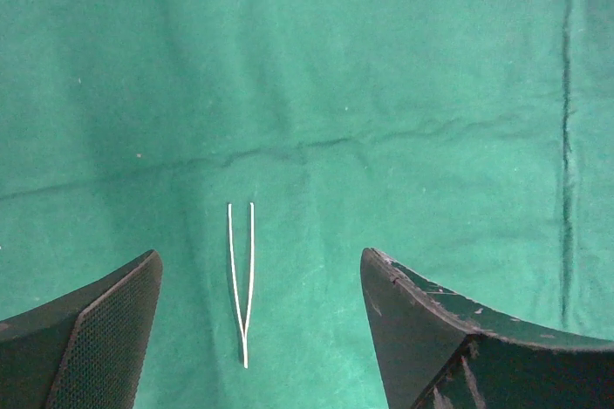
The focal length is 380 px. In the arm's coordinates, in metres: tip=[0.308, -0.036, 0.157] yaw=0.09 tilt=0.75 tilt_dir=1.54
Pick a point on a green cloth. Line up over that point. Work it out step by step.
Green cloth: at (92, 118)
Spot straight below the gripper: (241, 211)
Offset right in the image ≈ -0.104 m
Offset up in the image ≈ 0.068 m
Image right, in the arm's axes = (cos(yaw), sin(yaw)) = (cos(0.09), sin(0.09)) = (0.996, 0.090)
Image up, in the arm's axes = (-sin(yaw), cos(yaw)) = (-0.090, 0.996)
Move = offset right × image right + offset up × image up = -0.104 × (0.996, 0.090) + 0.068 × (-0.090, 0.996) = (-0.110, 0.058) m
Goal = tip + move = (0.308, -0.036) + (-0.110, 0.058) = (0.198, 0.022) m
Length of the move = √((-0.110)² + 0.058²) = 0.124 m
Already lined up (within 0.02 m)? 0.124 ≥ 0.02, so no
